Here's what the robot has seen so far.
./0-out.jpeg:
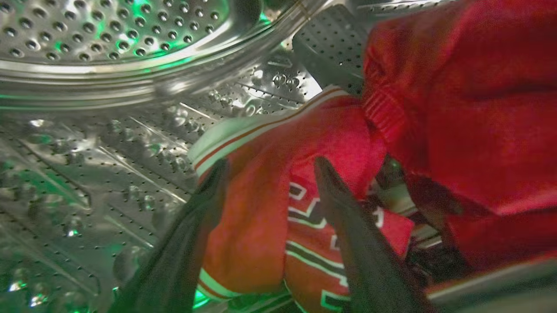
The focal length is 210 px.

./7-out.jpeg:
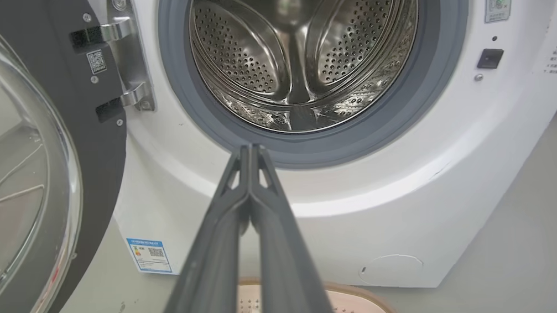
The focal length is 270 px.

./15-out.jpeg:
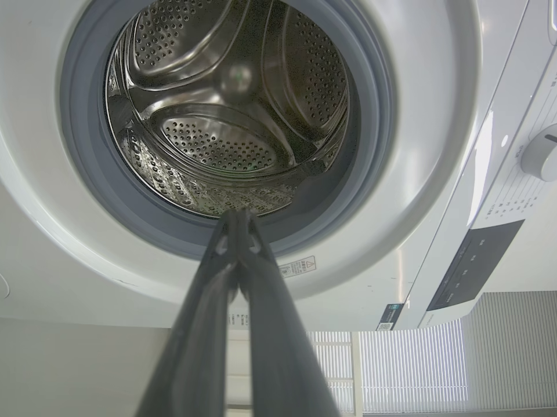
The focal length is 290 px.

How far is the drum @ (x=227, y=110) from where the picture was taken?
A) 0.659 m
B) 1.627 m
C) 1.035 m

A) 0.659 m

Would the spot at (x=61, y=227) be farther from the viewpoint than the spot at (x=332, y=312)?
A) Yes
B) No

B) No

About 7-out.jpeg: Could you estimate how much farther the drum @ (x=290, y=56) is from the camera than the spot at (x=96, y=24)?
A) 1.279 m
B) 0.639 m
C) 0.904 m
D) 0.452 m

D) 0.452 m

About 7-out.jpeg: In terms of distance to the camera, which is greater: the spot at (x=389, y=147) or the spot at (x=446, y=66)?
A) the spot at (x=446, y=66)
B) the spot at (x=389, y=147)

B) the spot at (x=389, y=147)

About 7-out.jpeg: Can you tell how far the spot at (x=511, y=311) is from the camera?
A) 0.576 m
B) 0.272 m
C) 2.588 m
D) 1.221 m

A) 0.576 m

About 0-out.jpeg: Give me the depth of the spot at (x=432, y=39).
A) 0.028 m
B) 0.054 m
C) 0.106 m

C) 0.106 m

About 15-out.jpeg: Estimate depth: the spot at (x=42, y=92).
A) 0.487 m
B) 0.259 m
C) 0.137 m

B) 0.259 m

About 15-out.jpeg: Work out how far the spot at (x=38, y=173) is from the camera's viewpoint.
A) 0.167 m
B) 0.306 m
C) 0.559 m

B) 0.306 m

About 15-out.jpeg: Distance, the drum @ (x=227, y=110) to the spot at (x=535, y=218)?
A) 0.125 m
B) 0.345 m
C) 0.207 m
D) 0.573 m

D) 0.573 m

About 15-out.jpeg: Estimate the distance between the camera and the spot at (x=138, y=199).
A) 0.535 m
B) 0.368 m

B) 0.368 m

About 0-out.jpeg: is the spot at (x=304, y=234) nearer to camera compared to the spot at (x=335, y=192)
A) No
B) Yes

A) No

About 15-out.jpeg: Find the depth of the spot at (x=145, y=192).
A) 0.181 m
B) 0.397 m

B) 0.397 m

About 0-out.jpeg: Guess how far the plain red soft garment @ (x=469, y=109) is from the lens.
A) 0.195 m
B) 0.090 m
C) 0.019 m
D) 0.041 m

B) 0.090 m

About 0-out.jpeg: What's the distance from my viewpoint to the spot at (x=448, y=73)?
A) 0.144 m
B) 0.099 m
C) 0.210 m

B) 0.099 m

